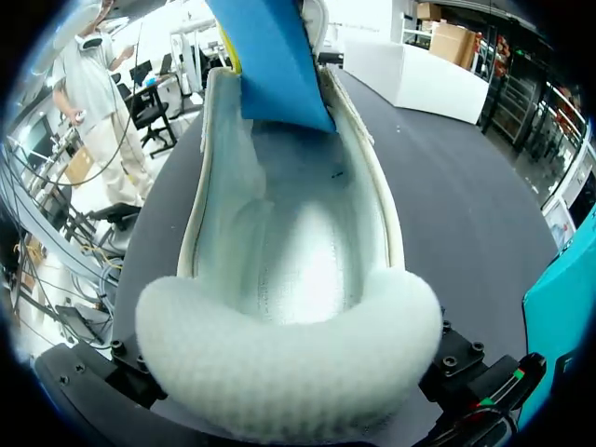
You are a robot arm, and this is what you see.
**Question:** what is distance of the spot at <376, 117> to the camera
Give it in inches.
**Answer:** 11.1

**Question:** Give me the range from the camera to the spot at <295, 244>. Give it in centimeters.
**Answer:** 13.8

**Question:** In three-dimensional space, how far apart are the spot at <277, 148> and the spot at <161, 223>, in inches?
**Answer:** 5.8

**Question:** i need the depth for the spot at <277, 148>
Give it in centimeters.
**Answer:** 20.8

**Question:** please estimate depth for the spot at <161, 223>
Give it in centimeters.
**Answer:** 16.1

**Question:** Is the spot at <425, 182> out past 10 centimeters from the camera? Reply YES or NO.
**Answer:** YES.

